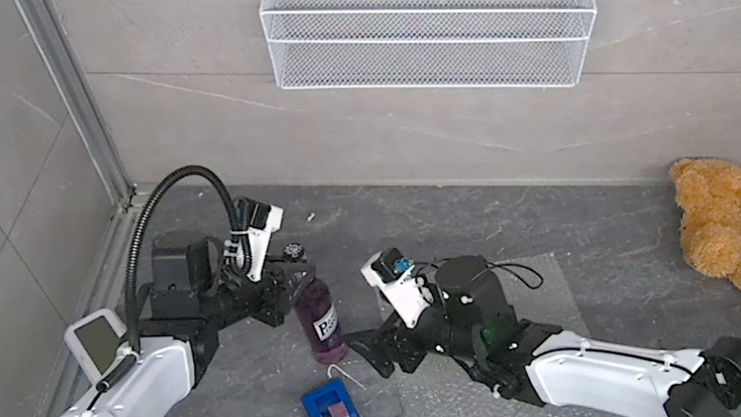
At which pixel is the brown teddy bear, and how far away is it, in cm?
(723, 243), 94.9 cm
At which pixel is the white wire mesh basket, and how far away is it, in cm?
(521, 44), 100.6 cm
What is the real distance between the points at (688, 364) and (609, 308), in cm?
52.0
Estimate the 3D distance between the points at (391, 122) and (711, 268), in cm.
55.6
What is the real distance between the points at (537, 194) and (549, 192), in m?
0.023
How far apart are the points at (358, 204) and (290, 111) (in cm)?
20.0
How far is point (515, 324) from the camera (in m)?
0.754
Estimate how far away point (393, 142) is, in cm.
120.2
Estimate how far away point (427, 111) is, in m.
1.150
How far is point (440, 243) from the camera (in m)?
1.156
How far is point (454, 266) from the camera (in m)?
0.750
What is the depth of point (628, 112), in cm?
115.5
